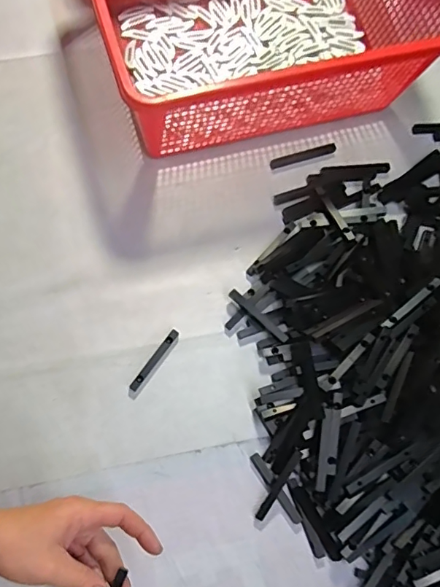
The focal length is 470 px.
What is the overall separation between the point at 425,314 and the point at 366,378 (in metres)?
0.095

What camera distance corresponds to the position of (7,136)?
21.76 inches

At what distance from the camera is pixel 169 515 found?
0.429 m

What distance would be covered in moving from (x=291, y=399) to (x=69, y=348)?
0.229 m

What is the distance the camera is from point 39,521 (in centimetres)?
30.9

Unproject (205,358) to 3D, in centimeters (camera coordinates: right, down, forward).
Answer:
(-1.7, 7.1, 49.5)

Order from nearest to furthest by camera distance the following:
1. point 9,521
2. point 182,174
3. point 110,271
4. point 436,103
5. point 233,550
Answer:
point 9,521, point 233,550, point 110,271, point 182,174, point 436,103

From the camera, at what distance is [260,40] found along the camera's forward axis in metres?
0.660

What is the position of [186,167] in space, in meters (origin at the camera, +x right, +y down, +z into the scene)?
(-0.044, -0.140, 0.582)

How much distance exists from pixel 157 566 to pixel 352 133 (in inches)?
21.07

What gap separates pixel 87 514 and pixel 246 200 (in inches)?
15.21

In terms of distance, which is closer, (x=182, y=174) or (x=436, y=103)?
(x=182, y=174)

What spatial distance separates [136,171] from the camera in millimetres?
569

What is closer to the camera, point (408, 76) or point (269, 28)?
point (408, 76)

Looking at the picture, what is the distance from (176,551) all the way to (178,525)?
2.4 centimetres

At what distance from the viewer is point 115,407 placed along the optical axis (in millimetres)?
458

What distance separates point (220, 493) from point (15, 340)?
10.19 inches

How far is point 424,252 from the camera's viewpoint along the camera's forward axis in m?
0.566

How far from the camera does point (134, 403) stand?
46.3cm

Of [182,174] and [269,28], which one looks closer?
[182,174]

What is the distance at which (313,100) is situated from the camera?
24.57 inches

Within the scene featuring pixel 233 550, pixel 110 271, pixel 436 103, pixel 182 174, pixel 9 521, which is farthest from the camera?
pixel 436 103

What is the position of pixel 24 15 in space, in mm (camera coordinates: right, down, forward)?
(-252, -343, 633)
